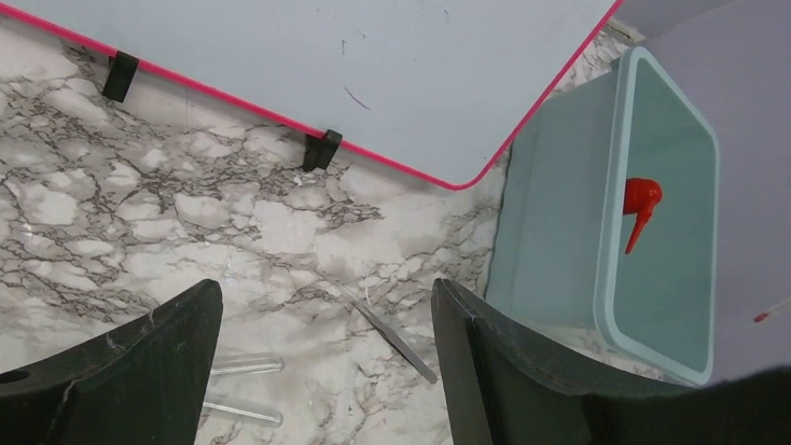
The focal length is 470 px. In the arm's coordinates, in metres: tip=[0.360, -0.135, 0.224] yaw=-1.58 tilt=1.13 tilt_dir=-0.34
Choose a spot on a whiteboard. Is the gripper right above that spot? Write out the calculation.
Whiteboard: pixel (408, 57)
Spot straight below the gripper: (163, 297)
Offset right in the picture ≈ 0.138 m
Offset up in the picture ≈ 0.174 m
Picture right, in the arm's axes = (cos(yaw), sin(yaw)) = (cos(-1.58), sin(-1.58)) = (-0.009, -1.000)
Picture up, in the arm's axes = (-sin(yaw), cos(yaw)) = (1.000, -0.009)
Move = offset right * picture right + offset up * picture up = 0.138 * (-0.009, -1.000) + 0.174 * (1.000, -0.009) = (0.173, -0.140) m
Goal = tip + move = (0.360, -0.135) + (0.173, -0.140) = (0.533, -0.275) m
Distance to move = sqrt(0.173^2 + (-0.140)^2) = 0.223 m
Lined up (within 0.02 m)? 0.223 >= 0.02, so no
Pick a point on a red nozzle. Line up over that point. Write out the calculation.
Red nozzle: pixel (643, 190)
Spot straight below the gripper: (163, 297)
Offset right in the picture ≈ 0.372 m
Offset up in the picture ≈ 0.095 m
Picture right, in the arm's axes = (cos(yaw), sin(yaw)) = (cos(-1.58), sin(-1.58)) = (-0.009, -1.000)
Picture up, in the arm's axes = (-sin(yaw), cos(yaw)) = (1.000, -0.009)
Move = offset right * picture right + offset up * picture up = 0.372 * (-0.009, -1.000) + 0.095 * (1.000, -0.009) = (0.092, -0.373) m
Goal = tip + move = (0.360, -0.135) + (0.092, -0.373) = (0.452, -0.508) m
Distance to move = sqrt(0.092^2 + (-0.373)^2) = 0.384 m
Lined up already (within 0.02 m)? 0.384 >= 0.02, so no
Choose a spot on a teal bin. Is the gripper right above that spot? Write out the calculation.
Teal bin: pixel (621, 128)
Spot straight below the gripper: (163, 297)
Offset right in the picture ≈ 0.339 m
Offset up in the picture ≈ 0.146 m
Picture right, in the arm's axes = (cos(yaw), sin(yaw)) = (cos(-1.58), sin(-1.58)) = (-0.009, -1.000)
Picture up, in the arm's axes = (-sin(yaw), cos(yaw)) = (1.000, -0.009)
Move = offset right * picture right + offset up * picture up = 0.339 * (-0.009, -1.000) + 0.146 * (1.000, -0.009) = (0.143, -0.340) m
Goal = tip + move = (0.360, -0.135) + (0.143, -0.340) = (0.503, -0.475) m
Distance to move = sqrt(0.143^2 + (-0.340)^2) = 0.369 m
Lined up (within 0.02 m)? 0.369 >= 0.02, so no
